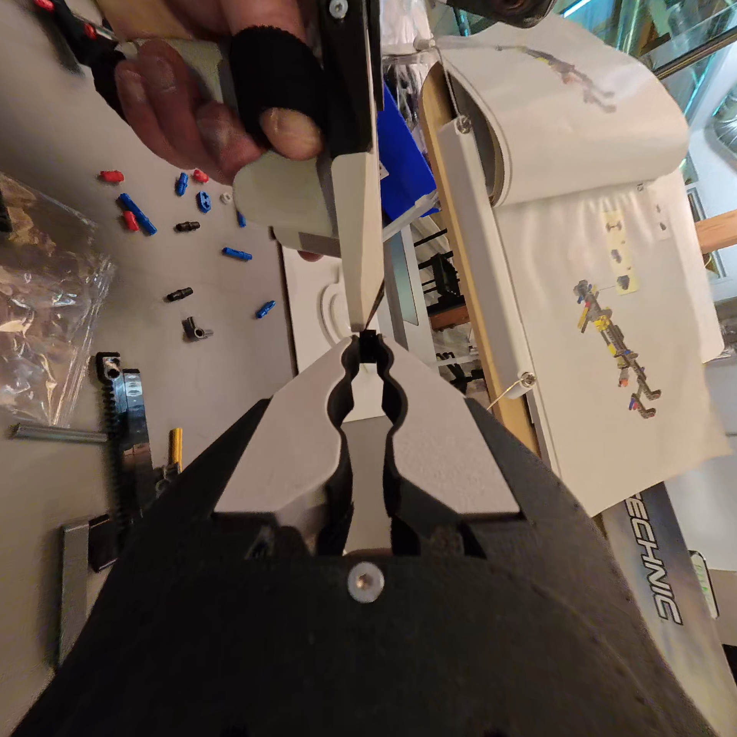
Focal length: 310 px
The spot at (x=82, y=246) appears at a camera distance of 164 mm.
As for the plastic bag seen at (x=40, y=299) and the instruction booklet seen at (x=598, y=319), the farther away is the instruction booklet.
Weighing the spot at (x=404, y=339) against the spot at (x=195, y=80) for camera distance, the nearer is the spot at (x=195, y=80).
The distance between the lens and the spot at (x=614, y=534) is 313 mm.
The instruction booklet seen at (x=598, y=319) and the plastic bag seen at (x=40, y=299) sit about 365 mm from each other.
